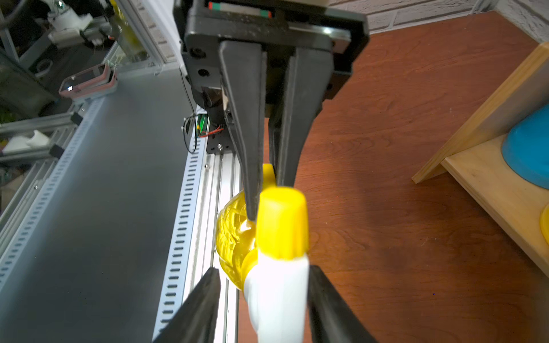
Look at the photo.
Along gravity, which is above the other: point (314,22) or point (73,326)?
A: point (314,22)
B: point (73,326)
A
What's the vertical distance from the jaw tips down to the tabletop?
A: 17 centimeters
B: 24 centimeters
B
